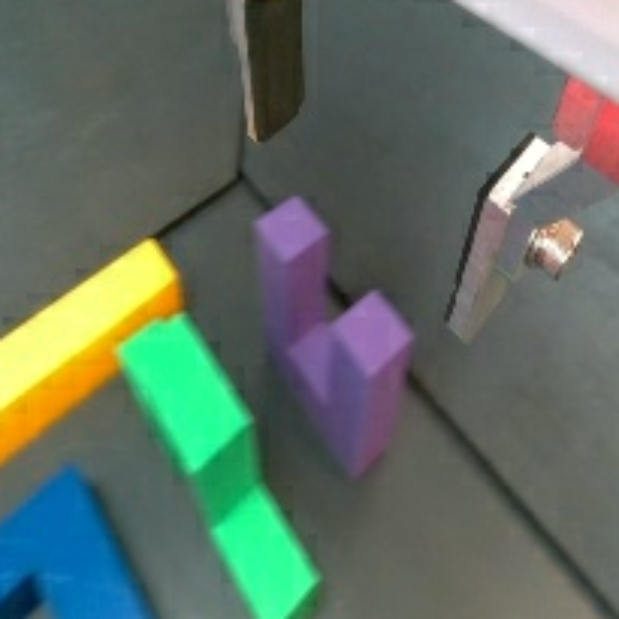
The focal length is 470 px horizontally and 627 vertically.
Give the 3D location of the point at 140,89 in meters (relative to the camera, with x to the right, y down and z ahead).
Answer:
(-0.136, -0.134, 0.384)

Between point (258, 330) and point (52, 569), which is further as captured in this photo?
point (258, 330)

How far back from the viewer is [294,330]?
0.31 meters

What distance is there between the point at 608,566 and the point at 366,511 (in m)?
0.14

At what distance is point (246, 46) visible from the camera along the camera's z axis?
0.13 metres

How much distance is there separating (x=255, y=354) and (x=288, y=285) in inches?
3.54

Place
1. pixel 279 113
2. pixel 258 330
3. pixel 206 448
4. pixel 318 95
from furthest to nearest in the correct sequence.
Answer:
pixel 318 95, pixel 258 330, pixel 206 448, pixel 279 113

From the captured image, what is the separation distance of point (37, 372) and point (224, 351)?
0.12 meters

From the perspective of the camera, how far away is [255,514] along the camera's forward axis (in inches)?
10.01

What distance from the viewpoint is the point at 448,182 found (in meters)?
0.33

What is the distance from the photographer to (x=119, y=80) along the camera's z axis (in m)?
0.38

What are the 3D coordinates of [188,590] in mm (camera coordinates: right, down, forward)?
(-70, 122, 279)

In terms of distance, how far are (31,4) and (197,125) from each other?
13.1cm

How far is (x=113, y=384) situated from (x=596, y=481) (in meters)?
0.32

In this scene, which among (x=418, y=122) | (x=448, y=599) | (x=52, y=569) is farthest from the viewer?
(x=418, y=122)

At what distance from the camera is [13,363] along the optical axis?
0.30m

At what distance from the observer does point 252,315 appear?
370mm

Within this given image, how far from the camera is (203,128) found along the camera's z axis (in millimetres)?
413

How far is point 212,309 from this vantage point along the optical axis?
14.67 inches

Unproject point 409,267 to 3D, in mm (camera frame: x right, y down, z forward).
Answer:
(73, -23, 341)

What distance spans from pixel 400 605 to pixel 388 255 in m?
0.18

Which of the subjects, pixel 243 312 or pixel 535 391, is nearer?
pixel 535 391

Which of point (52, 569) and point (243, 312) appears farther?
point (243, 312)
